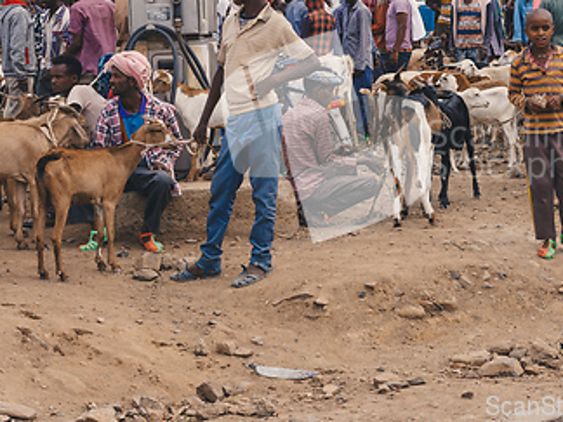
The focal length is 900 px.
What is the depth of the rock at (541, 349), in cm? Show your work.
Edge pixels: (527, 353), (559, 353)
Actual span ≈ 17.8 cm
Apparent span = 559 − 527 = 32 px
Depth = focal length × actual span / apparent span = 900 × 17.8 / 32 = 500.6 cm
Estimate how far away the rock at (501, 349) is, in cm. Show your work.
Edge pixels: (488, 347), (514, 348)
Actual span ≈ 14.9 cm
Apparent span = √((514 − 488)² + (348 − 347)²) = 26 px
Depth = focal length × actual span / apparent span = 900 × 14.9 / 26 = 515.8 cm
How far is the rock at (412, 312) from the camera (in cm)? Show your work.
Edge pixels: (397, 313), (426, 312)
Actual span ≈ 18.4 cm
Apparent span = √((426 − 397)² + (313 − 312)²) = 29 px
Depth = focal length × actual span / apparent span = 900 × 18.4 / 29 = 571.0 cm
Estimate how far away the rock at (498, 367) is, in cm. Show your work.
Edge pixels: (478, 370), (523, 369)
Actual span ≈ 25.1 cm
Apparent span = √((523 − 478)² + (370 − 369)²) = 45 px
Depth = focal length × actual span / apparent span = 900 × 25.1 / 45 = 502.0 cm
